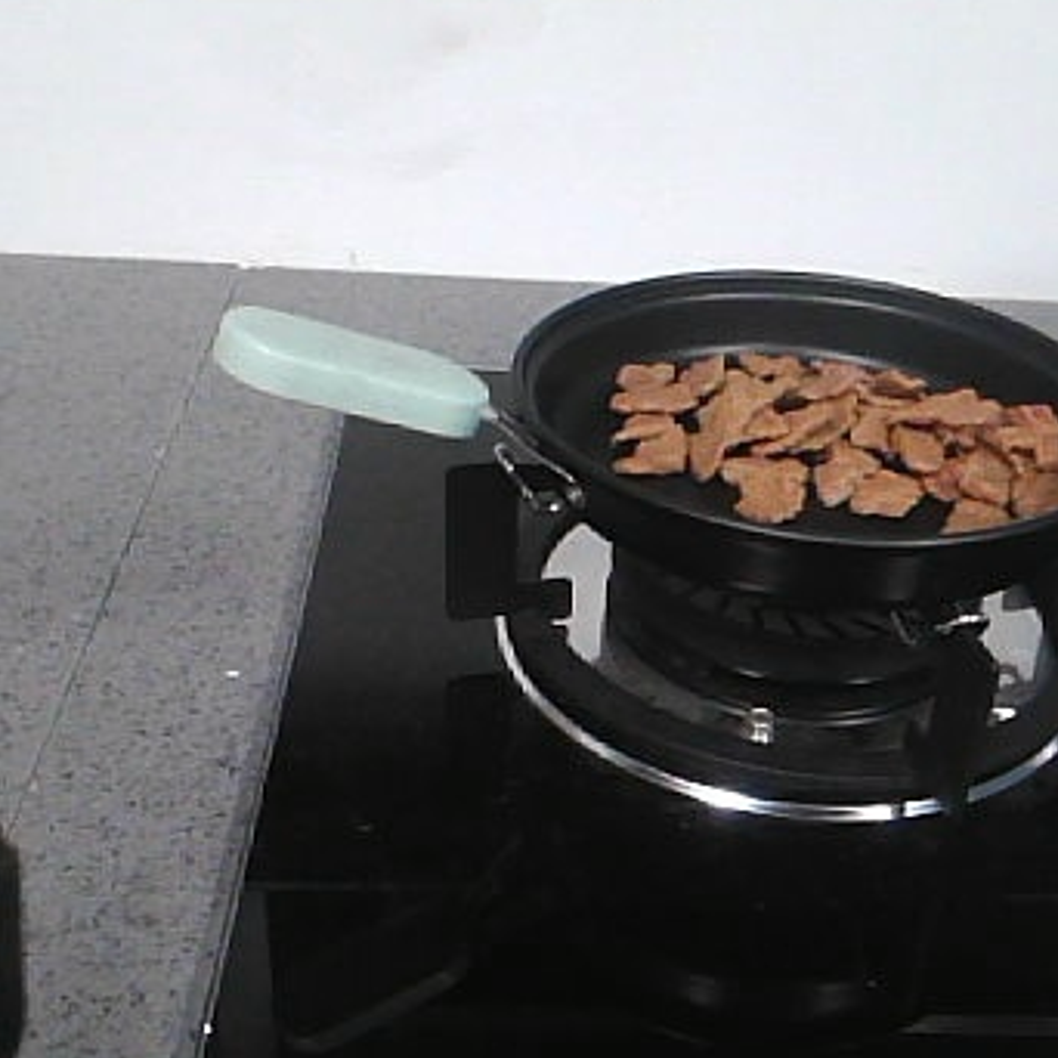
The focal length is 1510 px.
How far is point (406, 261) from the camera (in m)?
0.68
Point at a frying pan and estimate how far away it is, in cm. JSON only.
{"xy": [827, 555], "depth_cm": 34.5}
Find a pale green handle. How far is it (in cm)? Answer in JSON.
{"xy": [304, 360], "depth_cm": 34.5}
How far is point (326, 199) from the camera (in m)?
0.67
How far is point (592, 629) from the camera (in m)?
0.44
